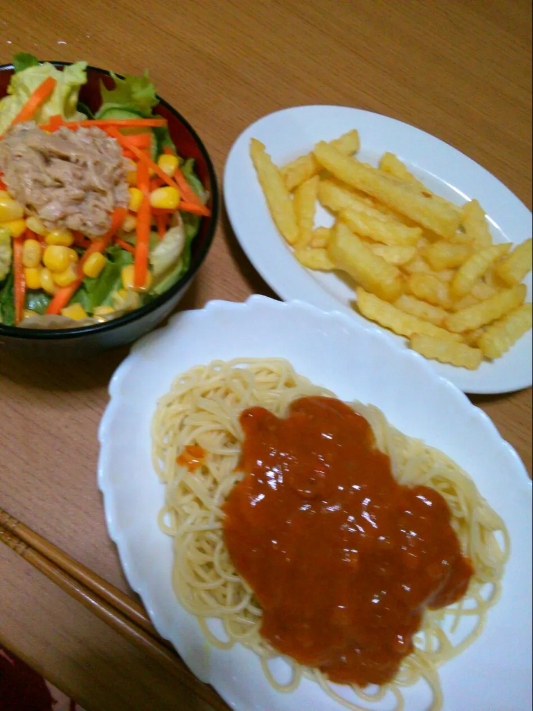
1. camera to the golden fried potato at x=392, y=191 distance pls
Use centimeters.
34.2
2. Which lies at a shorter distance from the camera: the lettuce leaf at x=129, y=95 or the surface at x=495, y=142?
lettuce leaf at x=129, y=95
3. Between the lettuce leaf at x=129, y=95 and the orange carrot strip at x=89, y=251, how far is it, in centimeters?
6.9
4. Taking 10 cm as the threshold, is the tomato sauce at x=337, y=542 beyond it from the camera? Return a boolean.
true
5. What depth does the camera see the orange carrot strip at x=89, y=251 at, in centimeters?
25.5
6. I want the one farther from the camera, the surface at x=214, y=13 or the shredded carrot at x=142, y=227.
surface at x=214, y=13
